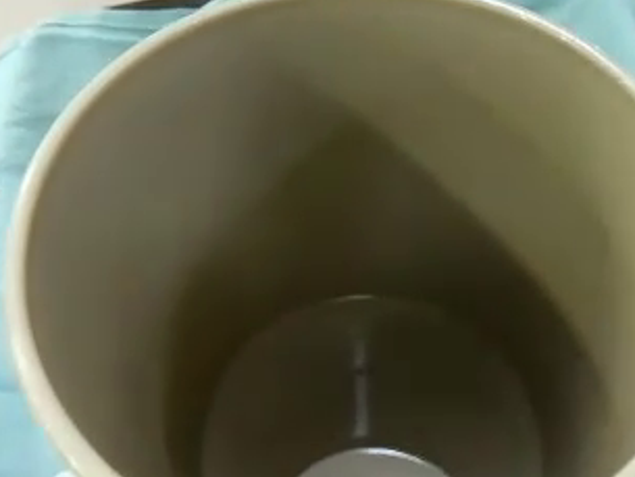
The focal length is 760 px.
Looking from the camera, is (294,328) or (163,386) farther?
(294,328)

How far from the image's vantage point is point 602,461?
0.114m

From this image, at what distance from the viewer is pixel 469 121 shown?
134mm

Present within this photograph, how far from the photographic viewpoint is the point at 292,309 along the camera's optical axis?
0.176 meters

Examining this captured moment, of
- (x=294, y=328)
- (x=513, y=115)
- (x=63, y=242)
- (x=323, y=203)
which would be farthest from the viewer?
(x=294, y=328)

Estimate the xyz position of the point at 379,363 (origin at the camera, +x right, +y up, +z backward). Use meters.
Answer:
(0.015, -0.031, -0.183)

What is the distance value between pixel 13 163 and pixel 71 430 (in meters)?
0.259

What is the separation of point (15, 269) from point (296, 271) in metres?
0.081

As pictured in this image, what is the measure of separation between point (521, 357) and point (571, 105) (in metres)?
0.067

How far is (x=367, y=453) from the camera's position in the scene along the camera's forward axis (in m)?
0.189

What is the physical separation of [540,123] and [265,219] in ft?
0.192

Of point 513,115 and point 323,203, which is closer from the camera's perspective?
point 513,115

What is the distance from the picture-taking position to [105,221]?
11.9cm

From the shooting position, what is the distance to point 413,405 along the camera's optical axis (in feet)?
0.601

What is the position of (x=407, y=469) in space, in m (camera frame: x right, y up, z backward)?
(0.021, -0.059, -0.185)

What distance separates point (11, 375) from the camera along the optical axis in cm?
26.3

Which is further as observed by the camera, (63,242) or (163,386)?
(163,386)

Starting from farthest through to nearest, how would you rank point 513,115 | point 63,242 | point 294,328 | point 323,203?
point 294,328 → point 323,203 → point 513,115 → point 63,242

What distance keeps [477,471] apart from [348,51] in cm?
10.6

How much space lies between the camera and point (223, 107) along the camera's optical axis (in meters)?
0.130

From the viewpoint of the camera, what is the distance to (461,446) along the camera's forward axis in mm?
178

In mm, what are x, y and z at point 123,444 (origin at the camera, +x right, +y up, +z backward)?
(-31, -32, -114)

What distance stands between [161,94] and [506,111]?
0.194 ft
